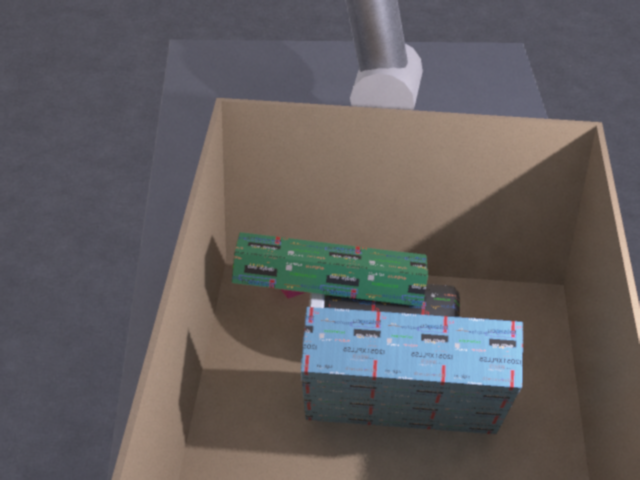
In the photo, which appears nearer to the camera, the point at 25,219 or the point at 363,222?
the point at 363,222

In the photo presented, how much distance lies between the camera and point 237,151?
4.143 feet

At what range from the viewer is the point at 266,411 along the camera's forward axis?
117.8 centimetres

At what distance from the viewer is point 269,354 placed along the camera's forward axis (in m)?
1.242

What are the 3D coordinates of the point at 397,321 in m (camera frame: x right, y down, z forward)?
(0.068, 0.071, 1.031)

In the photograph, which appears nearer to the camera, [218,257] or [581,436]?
[581,436]

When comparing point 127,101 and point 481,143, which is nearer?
point 481,143

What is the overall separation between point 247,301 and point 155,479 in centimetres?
35.8

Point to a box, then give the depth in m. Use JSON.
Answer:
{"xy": [410, 370], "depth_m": 1.014}

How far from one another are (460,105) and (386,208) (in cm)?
40.1

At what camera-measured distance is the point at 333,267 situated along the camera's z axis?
1.160 m

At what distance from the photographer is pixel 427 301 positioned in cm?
118.8

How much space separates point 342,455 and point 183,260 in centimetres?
25.4

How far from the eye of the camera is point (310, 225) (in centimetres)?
131.8

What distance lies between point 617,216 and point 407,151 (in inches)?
9.94

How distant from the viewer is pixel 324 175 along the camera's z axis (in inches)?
50.14

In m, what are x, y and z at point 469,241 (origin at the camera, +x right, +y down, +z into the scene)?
(0.167, 0.002, 1.315)

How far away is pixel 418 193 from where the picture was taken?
4.196 ft
